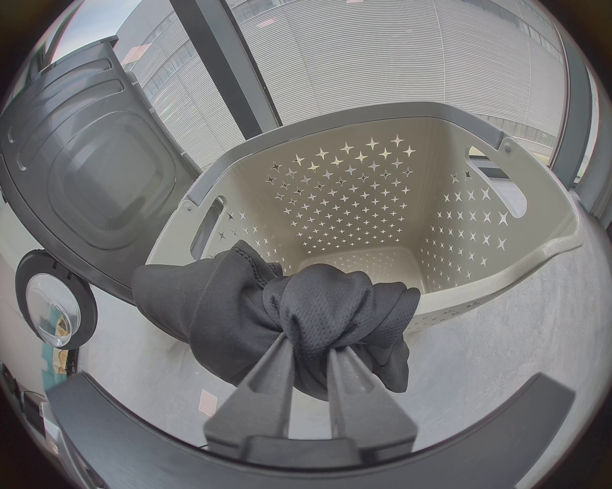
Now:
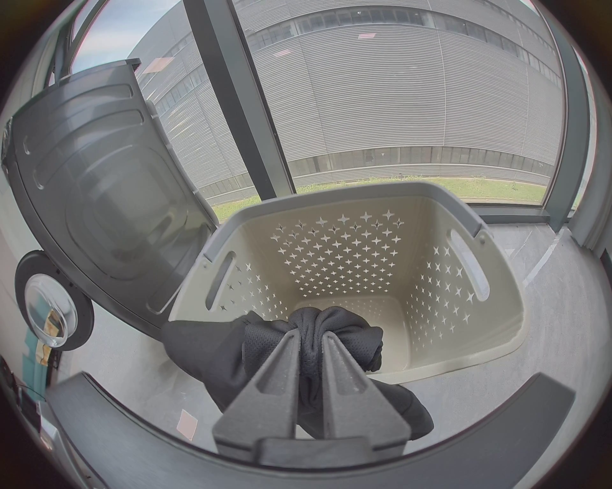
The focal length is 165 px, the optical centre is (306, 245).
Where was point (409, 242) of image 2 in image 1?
[421, 175]
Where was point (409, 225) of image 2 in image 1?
[420, 153]
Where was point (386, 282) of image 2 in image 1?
[398, 229]
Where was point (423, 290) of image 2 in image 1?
[441, 229]
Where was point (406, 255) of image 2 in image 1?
[419, 192]
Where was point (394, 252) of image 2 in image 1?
[406, 189]
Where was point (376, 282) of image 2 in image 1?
[386, 229]
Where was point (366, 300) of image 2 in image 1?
[376, 253]
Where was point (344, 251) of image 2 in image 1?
[350, 191]
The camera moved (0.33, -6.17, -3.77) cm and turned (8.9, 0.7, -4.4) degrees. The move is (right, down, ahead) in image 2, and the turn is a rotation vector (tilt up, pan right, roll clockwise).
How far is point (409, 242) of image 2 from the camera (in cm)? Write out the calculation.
Same point in image 1: (421, 175)
Lens distortion: too large to triangulate
Depth ≈ 29.0 cm
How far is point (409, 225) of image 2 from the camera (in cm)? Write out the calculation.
Same point in image 1: (420, 153)
Lens distortion: too large to triangulate
Depth ≈ 26.9 cm
